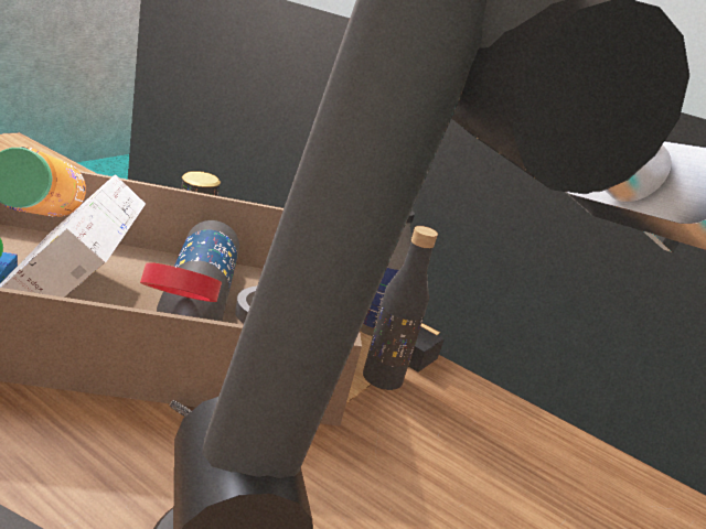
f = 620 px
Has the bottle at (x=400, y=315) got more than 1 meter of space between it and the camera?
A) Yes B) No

B)

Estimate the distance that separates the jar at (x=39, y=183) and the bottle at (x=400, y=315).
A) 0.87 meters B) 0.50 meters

B)

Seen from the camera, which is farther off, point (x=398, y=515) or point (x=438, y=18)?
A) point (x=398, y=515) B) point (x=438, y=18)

A)

